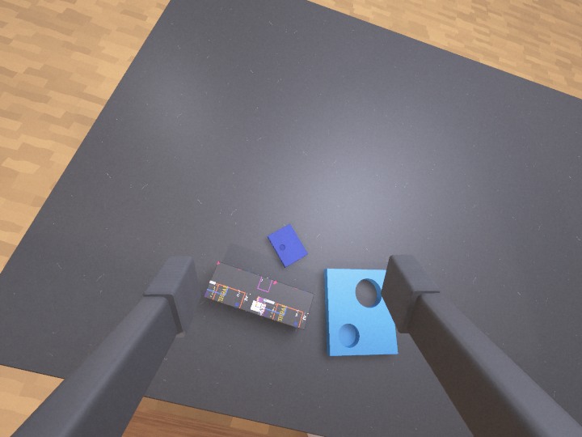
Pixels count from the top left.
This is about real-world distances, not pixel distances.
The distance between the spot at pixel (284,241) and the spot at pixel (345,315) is 15.7 centimetres.
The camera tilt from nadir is 19°.
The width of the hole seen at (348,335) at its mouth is 3.6 centimetres.
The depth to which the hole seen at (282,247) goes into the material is 0.4 centimetres.
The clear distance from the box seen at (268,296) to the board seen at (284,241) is 2.9 centimetres.
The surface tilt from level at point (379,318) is 0°.
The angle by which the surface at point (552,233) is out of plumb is 90°.
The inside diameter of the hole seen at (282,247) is 1.1 centimetres.
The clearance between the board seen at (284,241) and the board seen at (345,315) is 3.9 centimetres.
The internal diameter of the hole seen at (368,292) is 4.8 centimetres.
